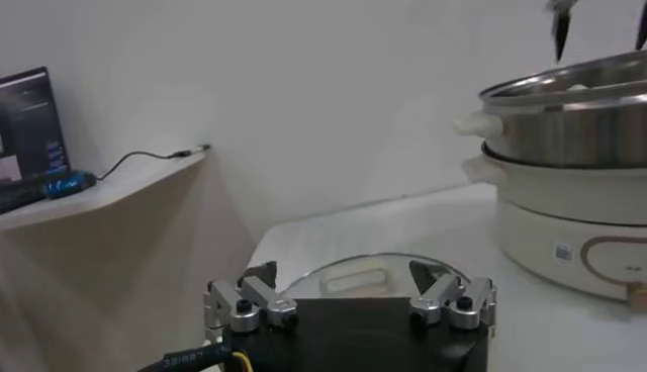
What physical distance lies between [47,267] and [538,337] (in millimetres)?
1165

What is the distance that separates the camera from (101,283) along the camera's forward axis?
3.050ft

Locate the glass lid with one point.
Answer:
(354, 275)

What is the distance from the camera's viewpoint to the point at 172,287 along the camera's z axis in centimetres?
91.1

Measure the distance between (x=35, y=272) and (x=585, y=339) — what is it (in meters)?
1.242

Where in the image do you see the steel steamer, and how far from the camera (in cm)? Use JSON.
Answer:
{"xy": [566, 121], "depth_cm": 30.6}

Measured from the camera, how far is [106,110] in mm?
793

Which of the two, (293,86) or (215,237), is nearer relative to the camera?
(293,86)

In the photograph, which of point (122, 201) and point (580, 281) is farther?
point (122, 201)

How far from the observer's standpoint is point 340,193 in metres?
0.792

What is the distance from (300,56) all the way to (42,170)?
0.654 metres

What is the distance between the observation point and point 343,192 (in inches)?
31.14

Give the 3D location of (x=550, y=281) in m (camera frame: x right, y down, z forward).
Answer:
(0.265, 0.105, 0.386)

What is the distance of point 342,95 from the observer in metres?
0.728

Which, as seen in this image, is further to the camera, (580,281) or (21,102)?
(21,102)

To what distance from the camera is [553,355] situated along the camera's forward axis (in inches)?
11.65

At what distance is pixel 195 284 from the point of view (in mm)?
903

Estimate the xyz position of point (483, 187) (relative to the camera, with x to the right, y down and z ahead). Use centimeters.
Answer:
(34.7, -0.9, 72.0)

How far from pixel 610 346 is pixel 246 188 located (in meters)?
0.696
